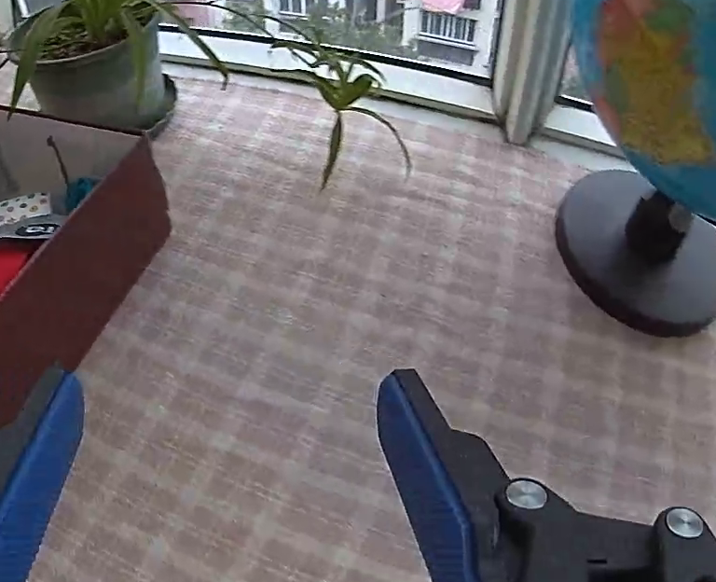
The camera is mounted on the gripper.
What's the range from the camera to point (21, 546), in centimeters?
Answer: Estimated at 7.1 cm.
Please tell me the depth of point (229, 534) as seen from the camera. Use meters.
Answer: Roughly 0.310 m.
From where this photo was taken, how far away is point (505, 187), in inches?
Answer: About 19.8 in from the camera.
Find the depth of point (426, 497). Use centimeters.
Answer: Roughly 9.3 cm.
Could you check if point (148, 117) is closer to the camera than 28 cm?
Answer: No
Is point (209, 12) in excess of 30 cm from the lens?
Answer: Yes
